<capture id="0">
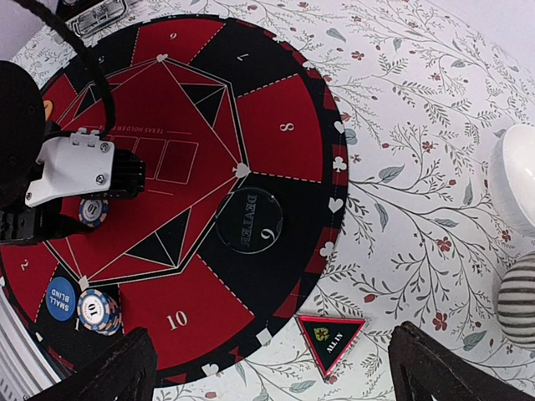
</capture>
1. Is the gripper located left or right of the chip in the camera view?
Right.
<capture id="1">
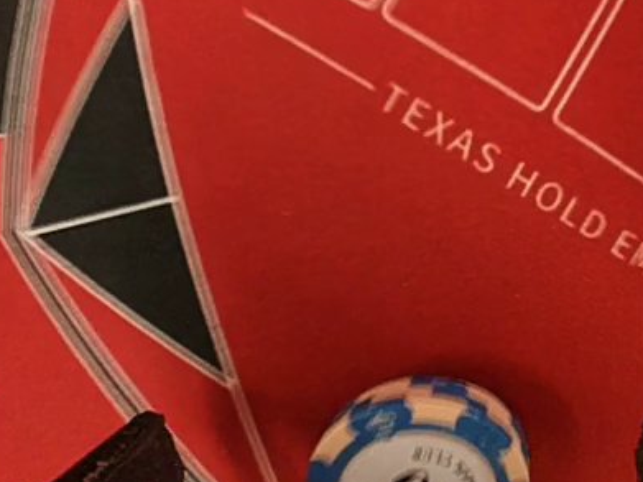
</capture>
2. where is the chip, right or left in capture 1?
Right.
